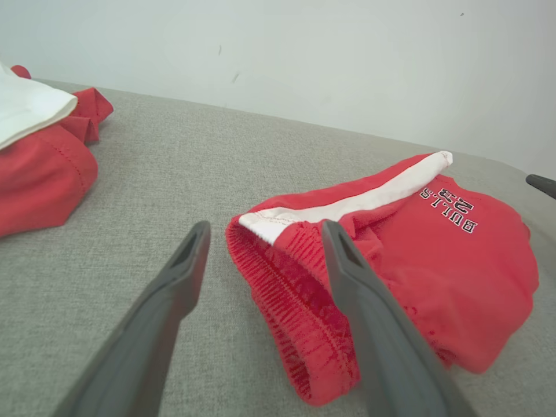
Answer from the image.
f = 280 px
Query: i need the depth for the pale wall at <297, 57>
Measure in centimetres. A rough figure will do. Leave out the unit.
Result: 49
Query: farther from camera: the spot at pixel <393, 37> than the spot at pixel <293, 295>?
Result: yes
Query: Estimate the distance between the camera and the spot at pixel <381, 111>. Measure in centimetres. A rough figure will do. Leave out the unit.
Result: 59
